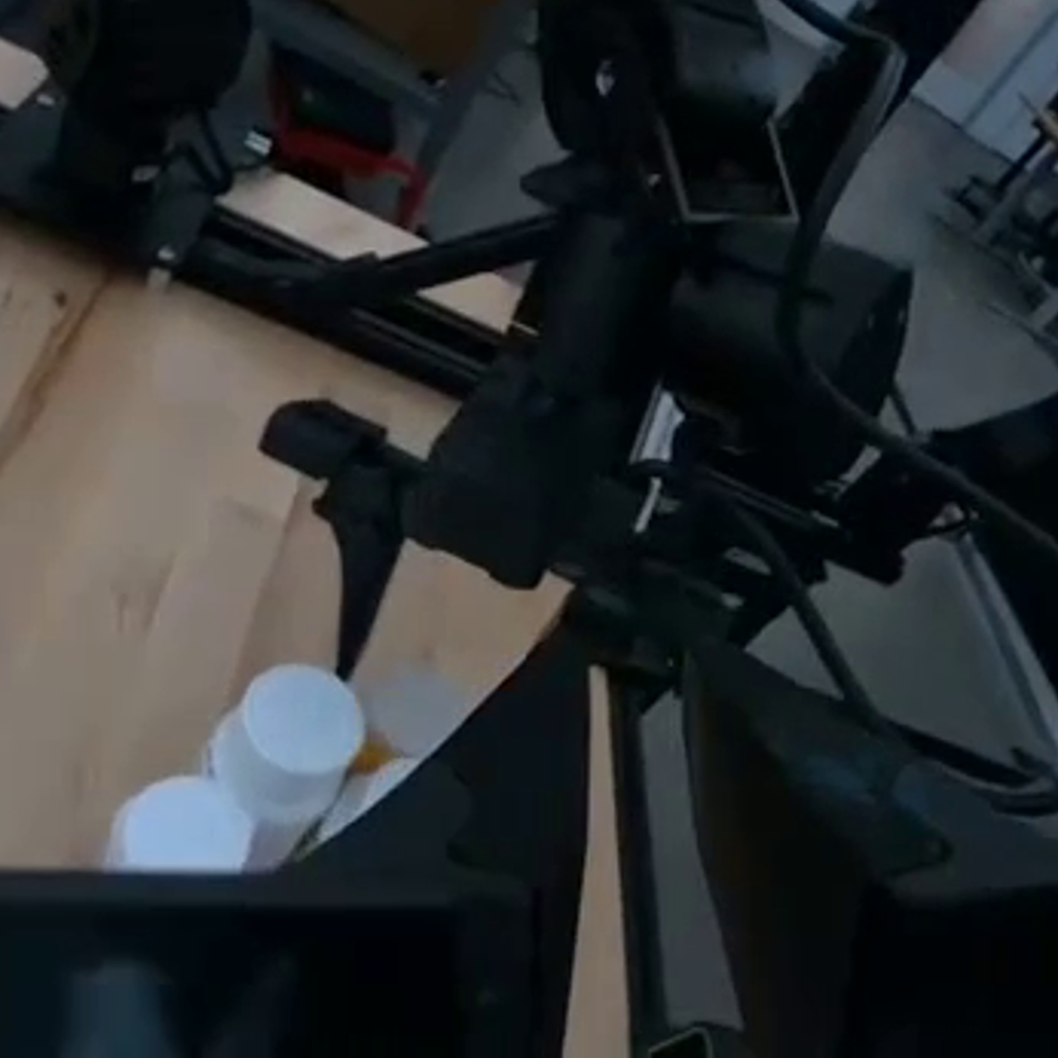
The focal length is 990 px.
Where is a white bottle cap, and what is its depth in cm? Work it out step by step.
Pixel: (178, 830)
Opposite edges: (114, 824), (252, 824)
Size in pixels = 252 - 114 = 138 px
Actual size: about 4.1 cm
Distance = focal length * actual size / size in pixels = 990 * 4.1 / 138 = 29.4 cm
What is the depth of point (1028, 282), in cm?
535.9
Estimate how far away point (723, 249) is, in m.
0.324
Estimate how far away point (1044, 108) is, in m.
5.434
